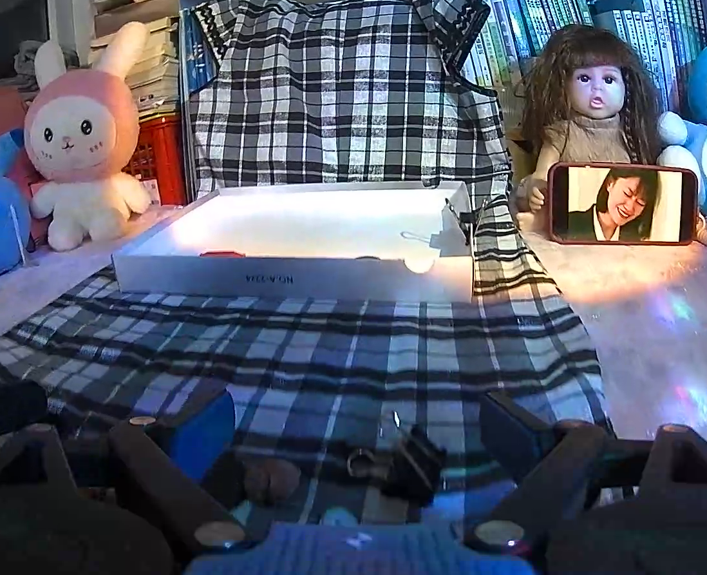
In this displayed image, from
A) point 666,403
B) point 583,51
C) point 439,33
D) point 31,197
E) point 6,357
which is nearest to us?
point 666,403

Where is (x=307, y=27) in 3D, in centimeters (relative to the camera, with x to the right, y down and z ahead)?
(-6.1, -33.9, 56.1)

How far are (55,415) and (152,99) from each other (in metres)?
0.50

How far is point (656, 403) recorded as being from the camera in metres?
0.22

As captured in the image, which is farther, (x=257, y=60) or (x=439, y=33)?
(x=257, y=60)

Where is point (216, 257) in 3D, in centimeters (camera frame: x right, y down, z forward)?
(-10.7, -2.3, 36.2)

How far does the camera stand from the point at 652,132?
443 millimetres

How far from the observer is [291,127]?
0.56 metres

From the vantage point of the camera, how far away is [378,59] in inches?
21.43

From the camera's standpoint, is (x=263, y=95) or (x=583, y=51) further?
(x=263, y=95)

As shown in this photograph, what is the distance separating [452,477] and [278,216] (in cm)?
40.8

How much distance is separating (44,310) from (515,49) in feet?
2.12

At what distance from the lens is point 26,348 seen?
0.31 metres

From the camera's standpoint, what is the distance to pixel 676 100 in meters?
0.51

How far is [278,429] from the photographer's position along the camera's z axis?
9.06 inches

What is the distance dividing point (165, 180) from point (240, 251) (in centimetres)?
27.1

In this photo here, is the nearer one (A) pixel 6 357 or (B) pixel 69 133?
(A) pixel 6 357

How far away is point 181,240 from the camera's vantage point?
491mm

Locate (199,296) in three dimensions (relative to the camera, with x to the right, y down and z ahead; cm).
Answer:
(-12.5, 0.8, 37.9)

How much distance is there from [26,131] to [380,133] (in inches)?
18.39

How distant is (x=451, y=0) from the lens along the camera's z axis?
46.5cm

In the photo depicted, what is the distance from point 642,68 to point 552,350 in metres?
0.38

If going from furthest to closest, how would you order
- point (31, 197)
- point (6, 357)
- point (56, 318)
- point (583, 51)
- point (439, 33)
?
point (31, 197), point (439, 33), point (583, 51), point (56, 318), point (6, 357)
